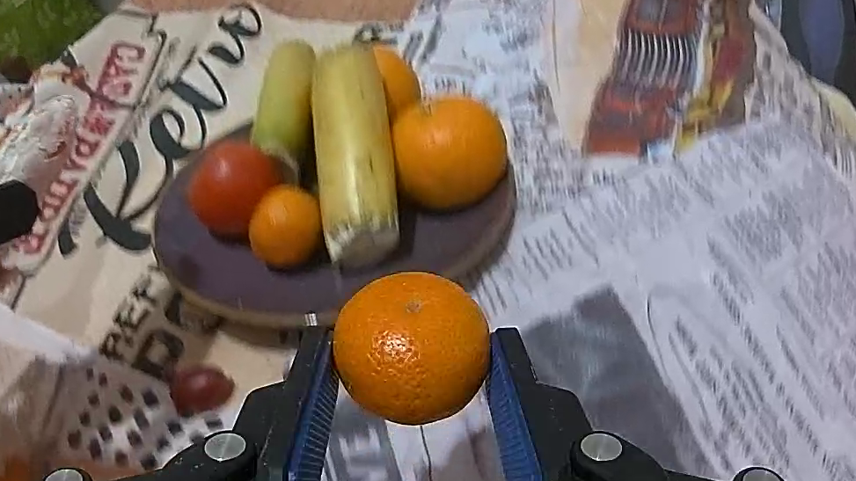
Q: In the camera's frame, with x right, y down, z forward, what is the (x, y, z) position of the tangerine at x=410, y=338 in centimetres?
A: (0.1, 2.5, 10.4)
